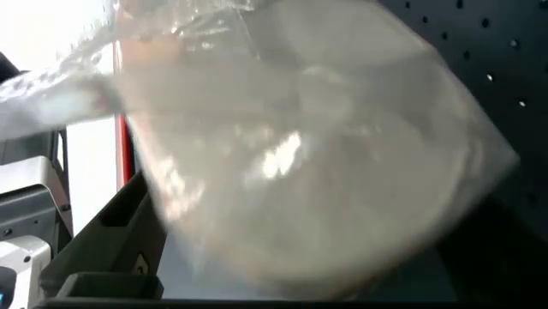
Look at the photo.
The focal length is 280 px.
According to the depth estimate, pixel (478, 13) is 19.3 cm from the camera.
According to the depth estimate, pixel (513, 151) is 19.6 cm from the camera.
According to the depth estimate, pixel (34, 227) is 37.8 cm from the camera.
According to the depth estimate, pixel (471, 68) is 20.7 cm from the camera.
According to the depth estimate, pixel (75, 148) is 47.5 cm from the camera.
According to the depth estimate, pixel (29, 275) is 33.9 cm from the camera.
